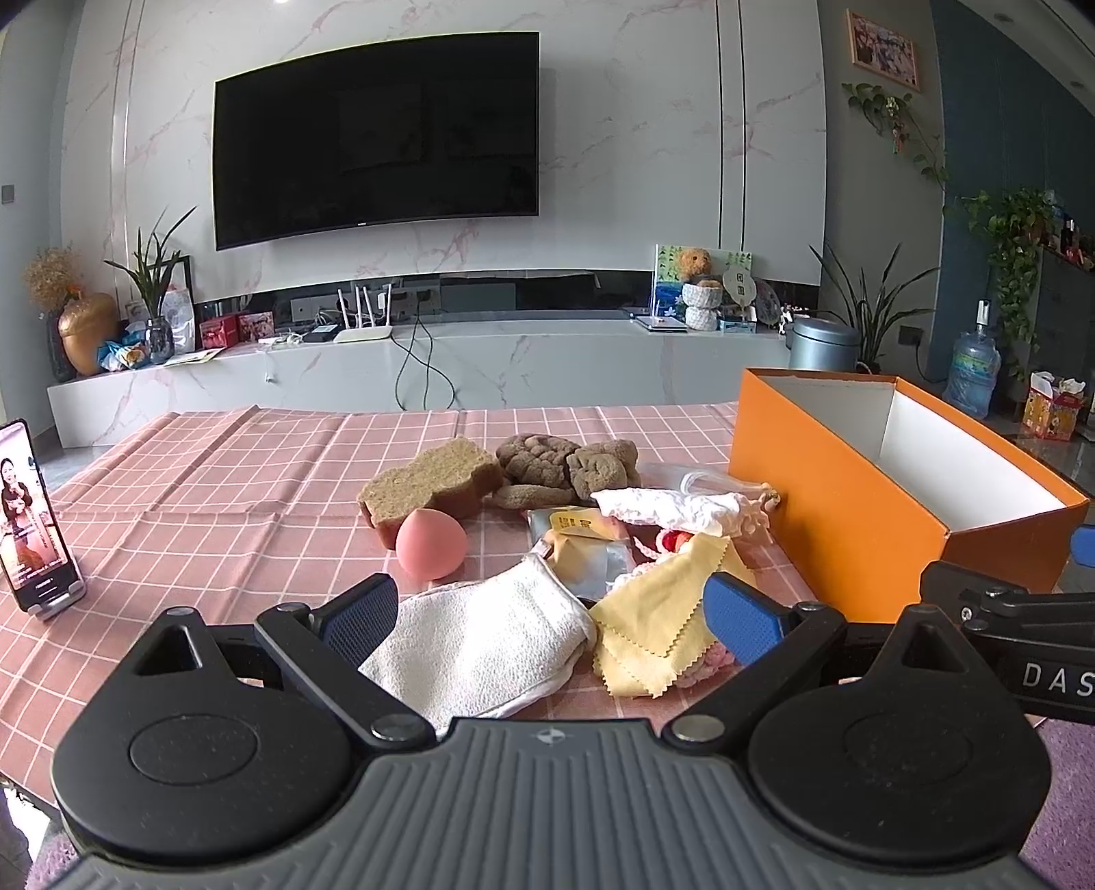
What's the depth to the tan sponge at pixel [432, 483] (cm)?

about 42.1 centimetres

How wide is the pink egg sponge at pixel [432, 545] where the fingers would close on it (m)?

about 0.055 metres

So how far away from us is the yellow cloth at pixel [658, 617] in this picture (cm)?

about 28.1 centimetres

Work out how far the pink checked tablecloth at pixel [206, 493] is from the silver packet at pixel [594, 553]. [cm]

about 43.5 centimetres

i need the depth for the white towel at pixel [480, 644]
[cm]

about 29.2 centimetres

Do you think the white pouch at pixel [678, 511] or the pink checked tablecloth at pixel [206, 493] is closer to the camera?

the white pouch

